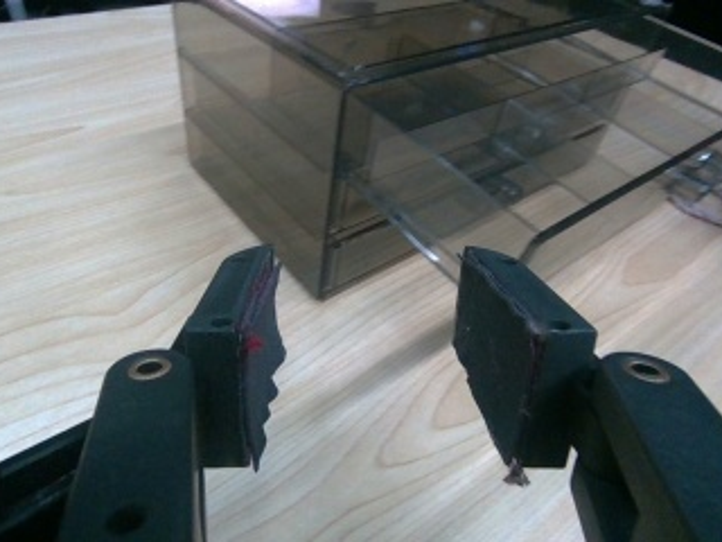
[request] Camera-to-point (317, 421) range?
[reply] 187 mm.
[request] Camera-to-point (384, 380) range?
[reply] 205 mm.
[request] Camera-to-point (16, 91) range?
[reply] 314 mm.
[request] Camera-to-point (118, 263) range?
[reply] 225 mm.
